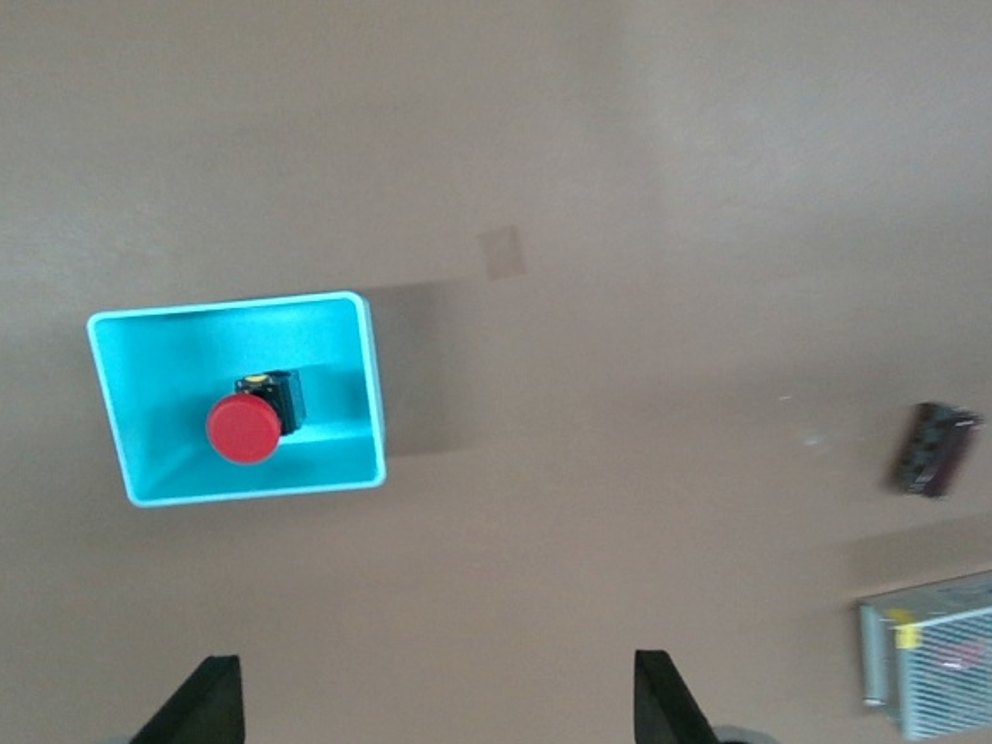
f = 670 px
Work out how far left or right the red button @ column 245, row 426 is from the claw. 0.119 m left
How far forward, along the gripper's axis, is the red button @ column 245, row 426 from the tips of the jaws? 0.197 m
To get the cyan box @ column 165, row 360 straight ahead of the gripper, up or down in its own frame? Up
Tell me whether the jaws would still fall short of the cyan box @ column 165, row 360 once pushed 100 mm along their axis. Yes
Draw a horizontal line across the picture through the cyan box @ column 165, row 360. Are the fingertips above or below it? Below
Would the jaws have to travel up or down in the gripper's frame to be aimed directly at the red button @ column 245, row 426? Up
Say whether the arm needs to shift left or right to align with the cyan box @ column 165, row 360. Left
